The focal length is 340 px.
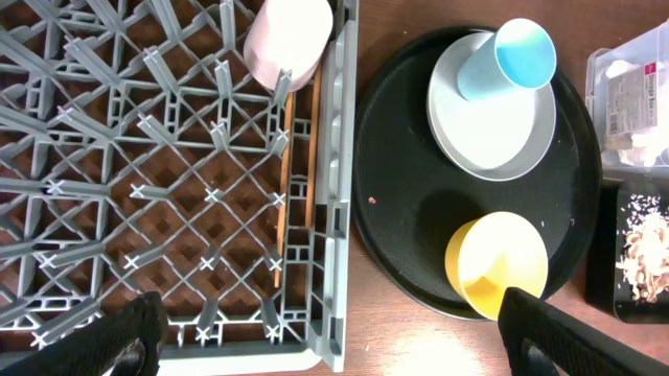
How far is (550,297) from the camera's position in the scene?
0.454 metres

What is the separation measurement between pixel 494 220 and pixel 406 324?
0.525ft

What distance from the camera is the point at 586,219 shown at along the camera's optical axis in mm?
457

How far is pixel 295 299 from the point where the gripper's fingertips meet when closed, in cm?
28.3

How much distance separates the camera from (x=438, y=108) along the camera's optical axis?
1.380 feet

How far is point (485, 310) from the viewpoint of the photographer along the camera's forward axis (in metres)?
0.374

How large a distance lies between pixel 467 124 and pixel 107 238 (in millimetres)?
420

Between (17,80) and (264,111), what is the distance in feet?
0.729

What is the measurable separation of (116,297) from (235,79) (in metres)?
0.247

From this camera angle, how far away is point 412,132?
41.3 cm

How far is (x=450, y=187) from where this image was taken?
1.383 feet

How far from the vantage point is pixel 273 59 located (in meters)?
0.301

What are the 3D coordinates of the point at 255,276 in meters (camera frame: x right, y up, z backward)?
(-0.083, -0.091, -0.354)

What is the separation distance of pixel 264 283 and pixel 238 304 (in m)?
0.033

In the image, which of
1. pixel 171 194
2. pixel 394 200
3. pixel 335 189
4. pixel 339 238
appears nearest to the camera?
pixel 339 238

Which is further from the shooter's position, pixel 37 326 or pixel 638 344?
pixel 638 344

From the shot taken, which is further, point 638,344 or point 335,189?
point 638,344

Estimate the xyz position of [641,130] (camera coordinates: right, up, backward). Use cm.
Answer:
(37.6, 7.2, -41.3)

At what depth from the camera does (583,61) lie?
0.492 m

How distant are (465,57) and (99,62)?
393 millimetres

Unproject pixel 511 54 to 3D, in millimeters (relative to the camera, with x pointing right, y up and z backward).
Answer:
(203, 154, -388)

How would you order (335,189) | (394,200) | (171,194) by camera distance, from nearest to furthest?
(335,189), (171,194), (394,200)

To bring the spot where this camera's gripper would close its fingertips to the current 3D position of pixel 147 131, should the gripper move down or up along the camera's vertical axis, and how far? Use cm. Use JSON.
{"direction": "up", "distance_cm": 8.3}

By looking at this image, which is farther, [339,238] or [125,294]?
[125,294]

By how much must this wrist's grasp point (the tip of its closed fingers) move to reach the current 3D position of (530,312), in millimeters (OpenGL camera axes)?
(49, 3, 13)

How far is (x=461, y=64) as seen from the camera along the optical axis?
424 millimetres

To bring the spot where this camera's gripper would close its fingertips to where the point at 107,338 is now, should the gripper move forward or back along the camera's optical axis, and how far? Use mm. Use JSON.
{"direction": "back", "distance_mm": 24}
